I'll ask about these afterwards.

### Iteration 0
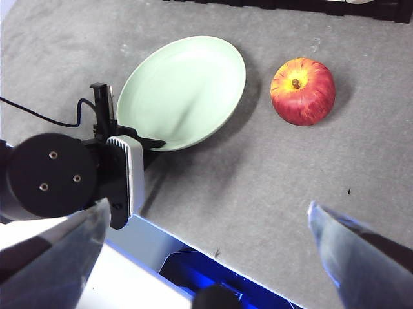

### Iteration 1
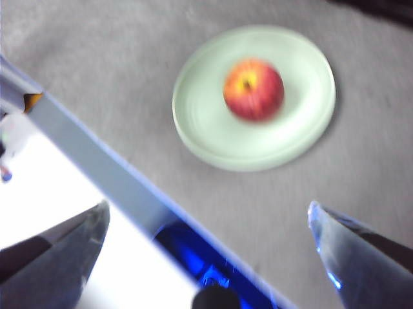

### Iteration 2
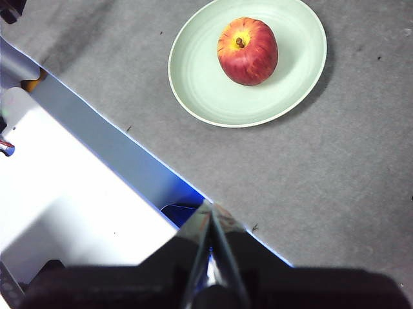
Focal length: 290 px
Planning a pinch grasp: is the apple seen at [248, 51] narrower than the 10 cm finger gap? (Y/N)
Y.
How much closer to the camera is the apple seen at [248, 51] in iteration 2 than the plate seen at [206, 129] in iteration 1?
6.4 cm.
